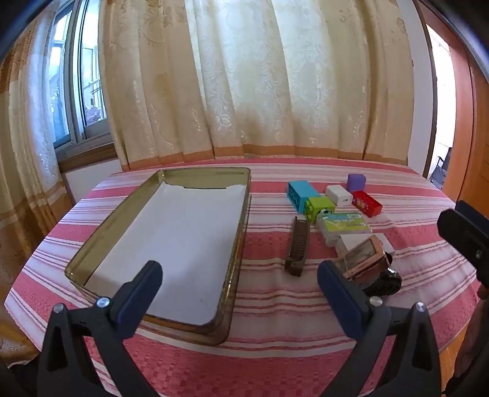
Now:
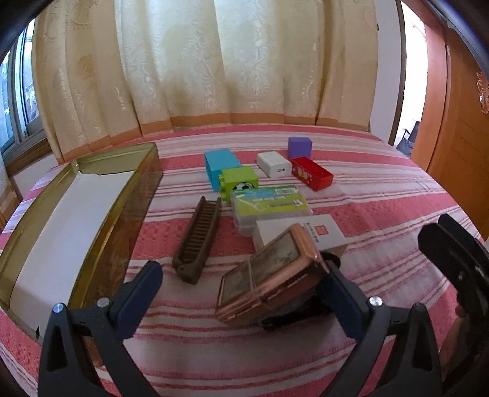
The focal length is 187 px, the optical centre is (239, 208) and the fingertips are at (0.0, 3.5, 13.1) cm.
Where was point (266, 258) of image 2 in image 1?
[356, 254]
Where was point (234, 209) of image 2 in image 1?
[319, 227]
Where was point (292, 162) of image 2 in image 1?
[353, 194]
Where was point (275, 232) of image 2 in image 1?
[354, 242]
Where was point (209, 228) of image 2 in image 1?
[306, 239]
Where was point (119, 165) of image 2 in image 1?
[207, 182]
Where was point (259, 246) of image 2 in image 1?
[343, 252]
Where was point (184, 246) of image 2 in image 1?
[292, 249]
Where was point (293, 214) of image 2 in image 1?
[361, 232]
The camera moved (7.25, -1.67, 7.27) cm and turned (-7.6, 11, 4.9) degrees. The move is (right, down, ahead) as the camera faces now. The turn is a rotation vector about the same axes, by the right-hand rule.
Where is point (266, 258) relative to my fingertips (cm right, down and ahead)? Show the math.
Same point in image 1: (356, 254)
Lens distortion: too large to triangulate
Estimated depth ~ 11.1 cm
Right of the camera = (x - centre x) * depth / focal length = (266 - 239) * 11.1 / 187 = 1.6 cm
Down from the camera = (y - centre y) * depth / focal length = (258 - 208) * 11.1 / 187 = 3.0 cm
From the fingertips = (right, down, depth) - fingertips = (1.6, 3.0, 11.1) - (0.0, 3.5, 13.1) = (1.6, -0.5, -2.0) cm
If I closed now, would that point be between the fingertips? yes
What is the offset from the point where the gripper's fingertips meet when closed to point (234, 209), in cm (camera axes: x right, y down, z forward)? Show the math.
Same point in image 1: (319, 227)
Lens distortion: too large to triangulate
Estimated depth ~ 18.6 cm
Right of the camera = (x - centre x) * depth / focal length = (234 - 239) * 18.6 / 187 = -0.5 cm
Down from the camera = (y - centre y) * depth / focal length = (209 - 208) * 18.6 / 187 = 0.1 cm
From the fingertips = (right, down, depth) - fingertips = (-0.5, 0.1, 18.6) - (0.0, 3.5, 13.1) = (-0.5, -3.4, 5.5) cm
If I closed now, would that point be between the fingertips? no
